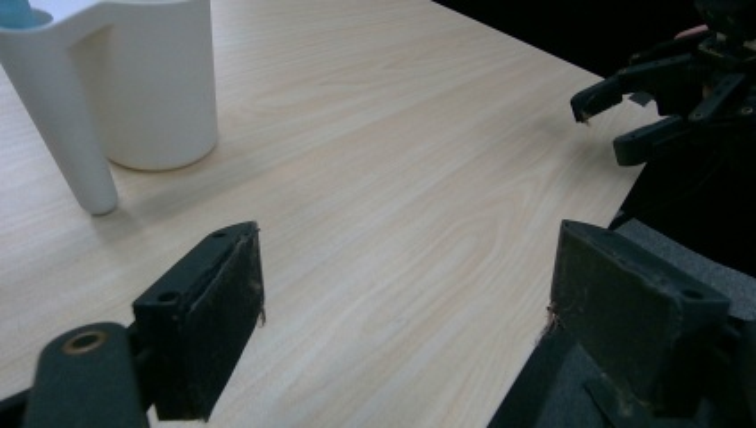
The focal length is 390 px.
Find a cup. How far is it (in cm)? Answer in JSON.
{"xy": [161, 81], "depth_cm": 19.4}
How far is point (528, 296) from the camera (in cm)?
22.2
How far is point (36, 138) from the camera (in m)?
0.231
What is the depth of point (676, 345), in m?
0.063
